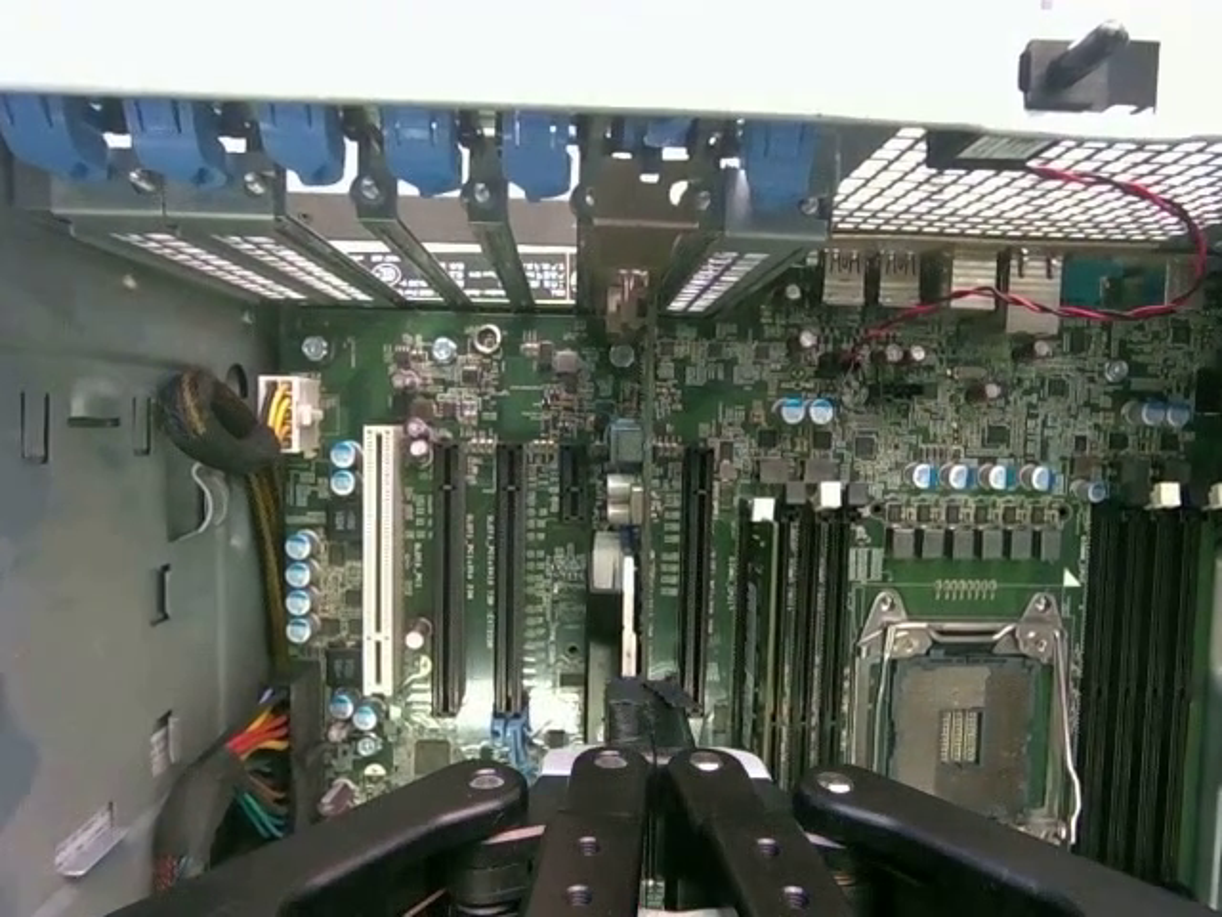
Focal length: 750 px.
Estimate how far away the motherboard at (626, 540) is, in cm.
25.6
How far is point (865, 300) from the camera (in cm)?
24.6
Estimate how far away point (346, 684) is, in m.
0.248
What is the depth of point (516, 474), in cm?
24.8
